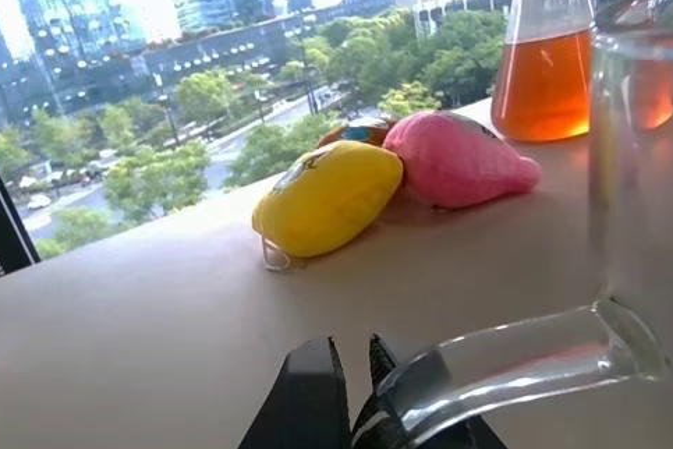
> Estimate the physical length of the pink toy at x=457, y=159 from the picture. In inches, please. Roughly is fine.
Roughly 3 inches at its longest.
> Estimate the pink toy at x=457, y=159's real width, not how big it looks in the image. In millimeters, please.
roughly 56 millimeters
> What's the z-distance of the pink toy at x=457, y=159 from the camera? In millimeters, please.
The pink toy at x=457, y=159 sits about 339 millimeters away.
